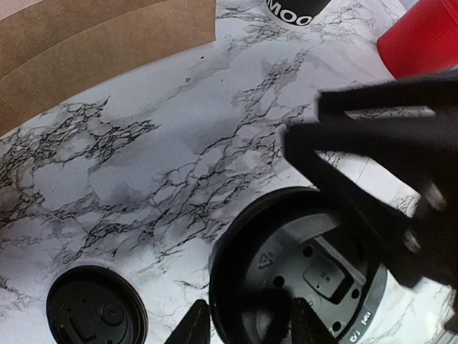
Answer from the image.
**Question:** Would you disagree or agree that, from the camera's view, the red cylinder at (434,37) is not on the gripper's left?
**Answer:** agree

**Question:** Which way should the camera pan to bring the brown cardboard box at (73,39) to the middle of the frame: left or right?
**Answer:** left

